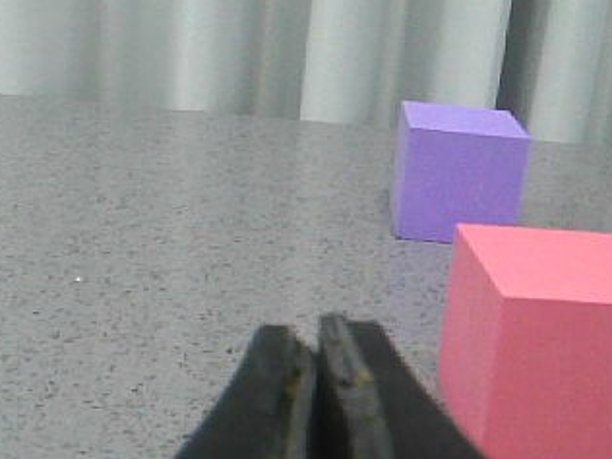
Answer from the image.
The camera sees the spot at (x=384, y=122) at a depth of 29.1 in.
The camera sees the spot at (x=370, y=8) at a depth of 27.4 in.
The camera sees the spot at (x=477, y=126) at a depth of 18.9 in.
